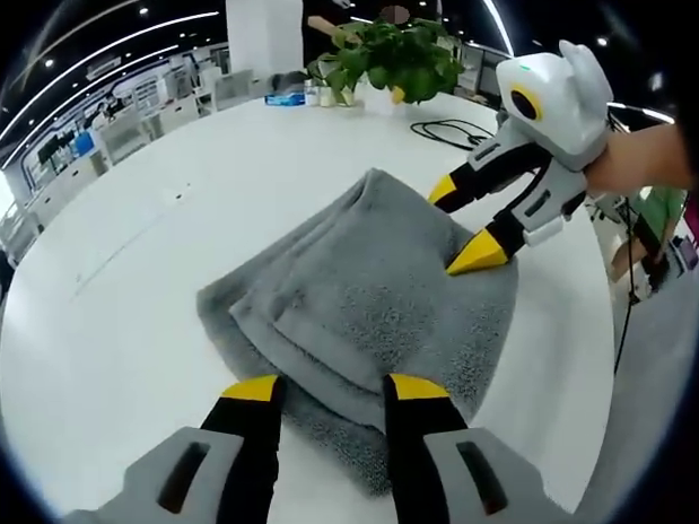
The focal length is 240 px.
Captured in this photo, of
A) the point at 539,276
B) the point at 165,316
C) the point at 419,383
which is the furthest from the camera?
the point at 539,276

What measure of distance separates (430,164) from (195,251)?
0.35 m

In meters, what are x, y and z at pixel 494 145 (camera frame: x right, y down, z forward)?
(0.126, -0.103, 0.163)

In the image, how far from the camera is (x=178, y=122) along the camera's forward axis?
5.242 feet

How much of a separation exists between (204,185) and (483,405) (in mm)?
403

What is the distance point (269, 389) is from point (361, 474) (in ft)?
0.23

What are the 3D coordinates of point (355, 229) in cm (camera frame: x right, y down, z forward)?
(0.4, -2.4, 17.8)

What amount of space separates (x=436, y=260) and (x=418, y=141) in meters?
0.35

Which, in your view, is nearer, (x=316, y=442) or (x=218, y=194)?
(x=316, y=442)

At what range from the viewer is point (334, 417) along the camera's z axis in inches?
4.19

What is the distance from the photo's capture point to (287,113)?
557mm

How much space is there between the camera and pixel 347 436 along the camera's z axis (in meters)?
0.10

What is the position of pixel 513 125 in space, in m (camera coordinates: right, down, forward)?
(0.138, -0.116, 0.142)

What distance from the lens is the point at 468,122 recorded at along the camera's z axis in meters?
0.59

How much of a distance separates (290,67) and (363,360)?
321.7 cm

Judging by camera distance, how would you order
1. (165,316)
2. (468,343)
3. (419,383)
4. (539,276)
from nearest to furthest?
(419,383)
(468,343)
(165,316)
(539,276)

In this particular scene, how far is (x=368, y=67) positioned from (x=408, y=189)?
433 mm

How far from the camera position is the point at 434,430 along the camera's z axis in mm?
62

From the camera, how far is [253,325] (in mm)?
131

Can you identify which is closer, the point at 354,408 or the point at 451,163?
the point at 354,408

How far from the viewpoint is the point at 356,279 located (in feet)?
0.50

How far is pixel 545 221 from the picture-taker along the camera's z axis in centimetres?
12.1

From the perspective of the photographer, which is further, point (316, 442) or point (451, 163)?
point (451, 163)
